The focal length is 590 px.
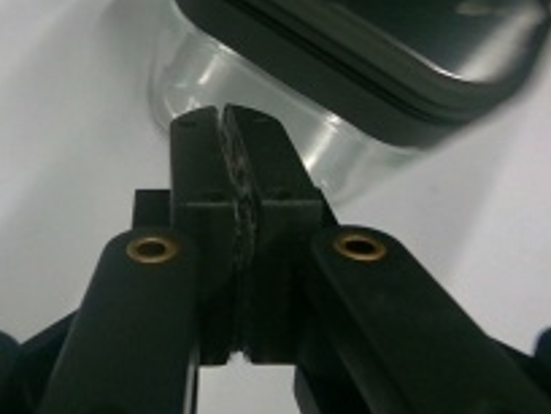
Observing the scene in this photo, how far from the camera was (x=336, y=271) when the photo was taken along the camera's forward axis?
76 mm

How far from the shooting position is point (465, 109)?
10.7 centimetres

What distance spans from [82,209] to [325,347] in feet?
0.36

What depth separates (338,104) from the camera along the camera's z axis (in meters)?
0.11

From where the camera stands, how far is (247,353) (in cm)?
9.1

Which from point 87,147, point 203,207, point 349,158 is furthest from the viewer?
point 349,158

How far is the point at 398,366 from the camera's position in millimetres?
61

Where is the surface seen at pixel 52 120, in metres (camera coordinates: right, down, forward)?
(-0.068, -0.026, 0.171)

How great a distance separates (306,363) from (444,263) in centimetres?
12.0

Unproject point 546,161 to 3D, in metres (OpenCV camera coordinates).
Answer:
(0.092, -0.016, 0.218)

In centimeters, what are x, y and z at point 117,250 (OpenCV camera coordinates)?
(-2.1, 0.6, 7.6)

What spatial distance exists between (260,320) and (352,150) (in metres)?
0.12

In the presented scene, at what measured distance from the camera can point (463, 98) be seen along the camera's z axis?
0.10 meters

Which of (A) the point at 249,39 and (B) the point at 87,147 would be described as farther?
(B) the point at 87,147

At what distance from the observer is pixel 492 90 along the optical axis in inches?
4.21

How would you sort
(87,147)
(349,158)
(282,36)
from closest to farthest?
(282,36)
(87,147)
(349,158)

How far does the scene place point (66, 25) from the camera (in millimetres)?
180

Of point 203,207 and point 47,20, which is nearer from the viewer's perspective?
point 203,207

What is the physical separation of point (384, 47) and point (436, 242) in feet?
0.35

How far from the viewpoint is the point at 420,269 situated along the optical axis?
7.8cm

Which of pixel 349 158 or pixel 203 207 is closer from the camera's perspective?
pixel 203 207

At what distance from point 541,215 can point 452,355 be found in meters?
0.16

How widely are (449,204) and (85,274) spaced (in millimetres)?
119
